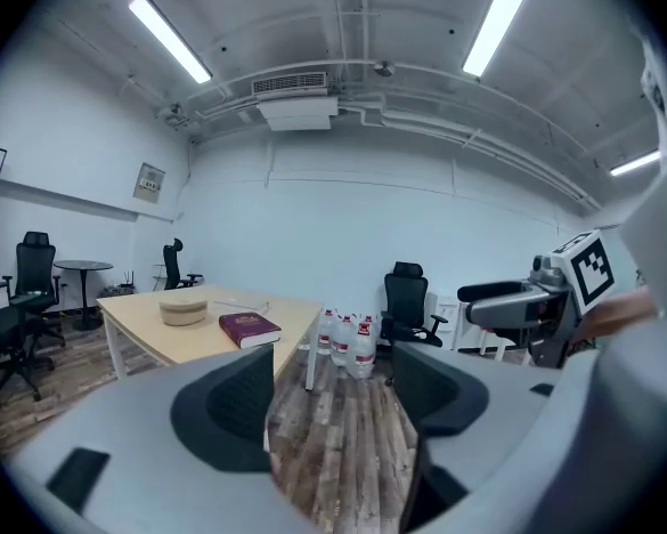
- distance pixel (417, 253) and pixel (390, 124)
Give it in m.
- 1.58 m
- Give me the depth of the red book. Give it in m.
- 0.55 m
